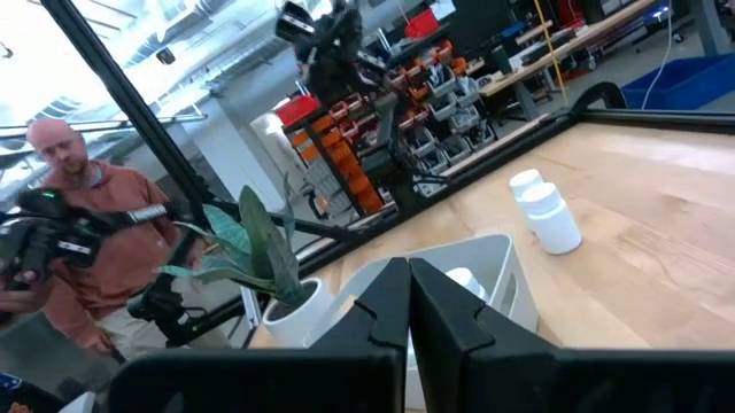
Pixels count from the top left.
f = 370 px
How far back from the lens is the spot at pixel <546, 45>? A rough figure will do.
2.2 m
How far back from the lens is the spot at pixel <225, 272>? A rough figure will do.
0.4 m
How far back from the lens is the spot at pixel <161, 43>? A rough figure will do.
3.6 m
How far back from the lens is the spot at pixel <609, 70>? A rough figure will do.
3.4 m
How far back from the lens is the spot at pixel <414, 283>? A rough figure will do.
0.1 m
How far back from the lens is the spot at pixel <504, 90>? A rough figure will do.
2.5 m
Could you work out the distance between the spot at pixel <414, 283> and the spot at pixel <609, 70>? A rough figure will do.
4.2 m
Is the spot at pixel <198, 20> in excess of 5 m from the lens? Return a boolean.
false
